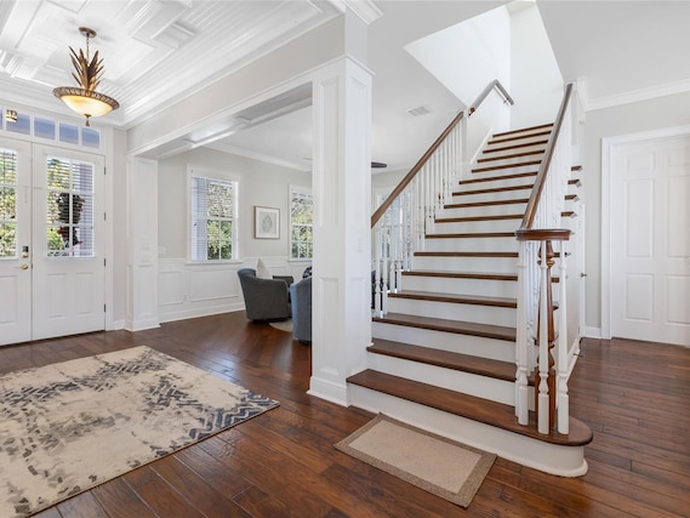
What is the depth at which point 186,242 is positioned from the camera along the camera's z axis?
5.67 meters

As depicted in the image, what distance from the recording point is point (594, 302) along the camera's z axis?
14.1ft

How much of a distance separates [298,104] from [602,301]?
13.5 ft

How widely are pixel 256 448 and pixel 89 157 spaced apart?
4.57 m

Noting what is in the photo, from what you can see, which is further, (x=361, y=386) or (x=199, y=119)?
(x=199, y=119)

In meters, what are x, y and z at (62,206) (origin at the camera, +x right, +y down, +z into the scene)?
(-3.54, -0.65, 4.30)

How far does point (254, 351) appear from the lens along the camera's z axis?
12.5 ft

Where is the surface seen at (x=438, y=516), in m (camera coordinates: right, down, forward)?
(0.39, 1.07, 1.46)

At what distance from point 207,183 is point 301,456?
5172mm

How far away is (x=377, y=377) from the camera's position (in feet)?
8.28

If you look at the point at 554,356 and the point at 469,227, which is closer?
the point at 554,356

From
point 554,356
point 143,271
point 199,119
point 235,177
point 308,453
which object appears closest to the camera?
point 308,453

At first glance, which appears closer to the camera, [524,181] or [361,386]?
[361,386]

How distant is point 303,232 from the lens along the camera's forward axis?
776cm

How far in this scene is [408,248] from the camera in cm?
363

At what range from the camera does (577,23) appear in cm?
308

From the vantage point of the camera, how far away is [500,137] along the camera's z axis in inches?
211

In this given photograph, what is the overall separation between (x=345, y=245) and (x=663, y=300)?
390cm

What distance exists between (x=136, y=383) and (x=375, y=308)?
2.09 m

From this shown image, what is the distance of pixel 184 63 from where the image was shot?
138 inches

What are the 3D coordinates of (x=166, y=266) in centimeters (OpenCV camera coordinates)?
(-280, 12, 542)

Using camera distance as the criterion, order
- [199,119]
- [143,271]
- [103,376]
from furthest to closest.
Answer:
[143,271] > [199,119] > [103,376]

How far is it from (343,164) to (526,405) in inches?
74.0
